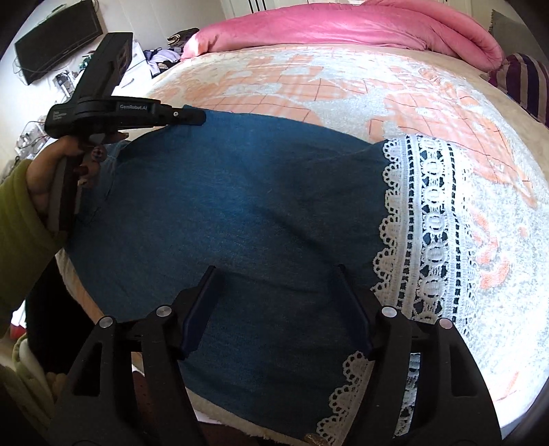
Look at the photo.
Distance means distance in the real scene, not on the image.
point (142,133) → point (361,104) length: 35.5 centimeters
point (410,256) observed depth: 9.9 centimeters
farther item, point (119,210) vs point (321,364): point (119,210)
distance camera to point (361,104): 22.4 centimeters
